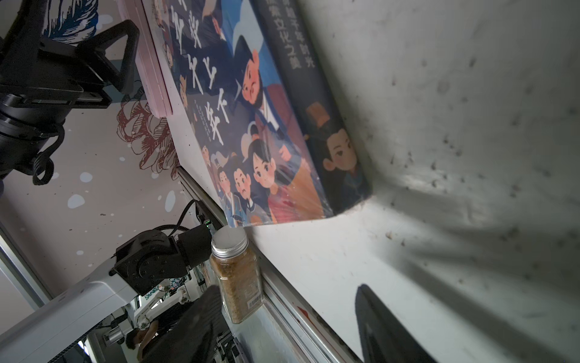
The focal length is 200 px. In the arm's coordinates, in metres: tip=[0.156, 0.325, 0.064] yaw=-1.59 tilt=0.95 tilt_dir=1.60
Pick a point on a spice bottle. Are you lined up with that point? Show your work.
Spice bottle: at (238, 277)
Where the gripper would land, going straight down: (355, 244)
Error right in the picture ≈ -0.115 m
Error up in the picture ≈ -0.121 m
Picture right, in the arm's axes = (cos(yaw), sin(yaw)) = (cos(-1.59), sin(-1.59)) = (-0.019, -1.000)
Picture up, in the arm's axes = (-sin(yaw), cos(yaw)) = (1.000, -0.019)
Move = error right × picture right + error up × picture up = -0.115 × (-0.019, -1.000) + (-0.121) × (1.000, -0.019) = (-0.119, 0.117) m
Goal = tip + move = (0.156, 0.325) + (-0.119, 0.117) = (0.037, 0.442) m
Distance to move = √((-0.119)² + 0.117²) = 0.167 m
Lined up (within 0.02 m)? 0.167 ≥ 0.02, so no
